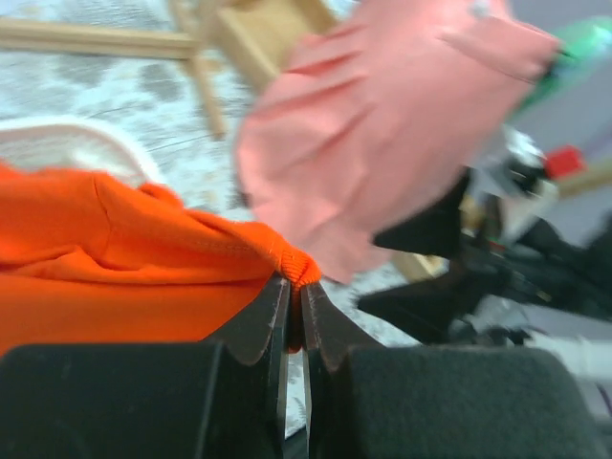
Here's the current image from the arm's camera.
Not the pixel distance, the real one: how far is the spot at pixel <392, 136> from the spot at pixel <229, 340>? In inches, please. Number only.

16.1

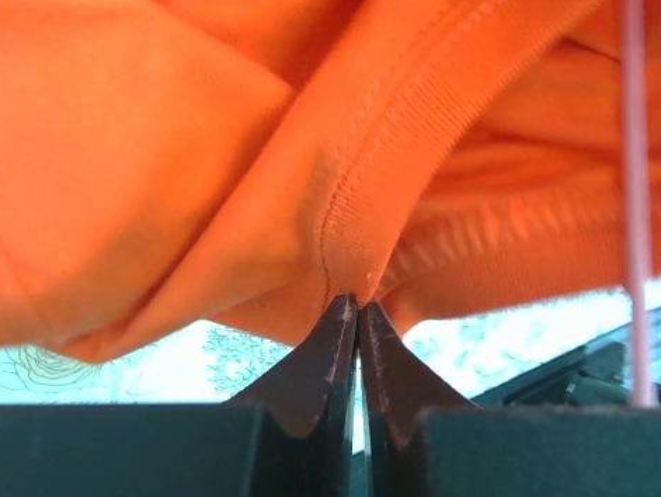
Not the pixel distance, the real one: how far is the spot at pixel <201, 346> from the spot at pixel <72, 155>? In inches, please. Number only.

6.7

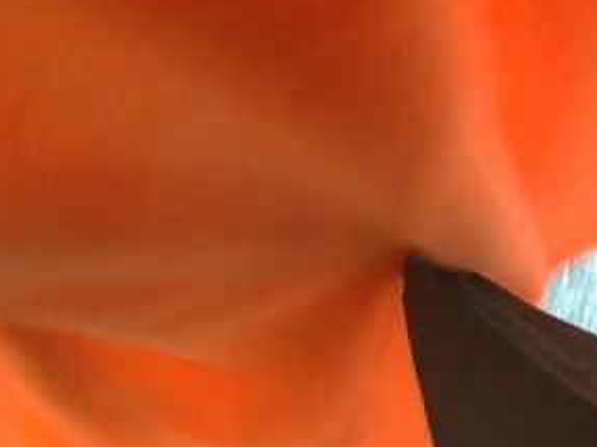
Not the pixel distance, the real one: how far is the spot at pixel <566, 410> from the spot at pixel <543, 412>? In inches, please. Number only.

0.2

